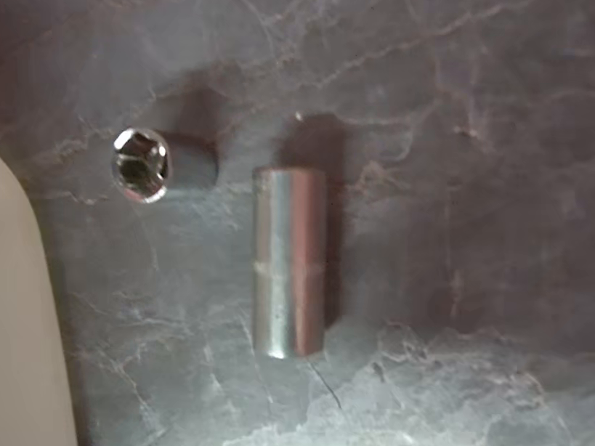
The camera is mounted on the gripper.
Q: distance between the longer silver socket at x=291, y=190 and the thin socket at x=160, y=169, in cm?
3.3
How long is the longer silver socket at x=291, y=190 physically, in cm?
4.5
Do you know how wide the longer silver socket at x=291, y=190 is, in cm?
1.9
How far into the scene is the thin socket at x=160, y=169, counting from the camera, in cm?
12.3
Please tell me the depth of the longer silver socket at x=291, y=190 as seen from the camera. In cm, please.
12.2
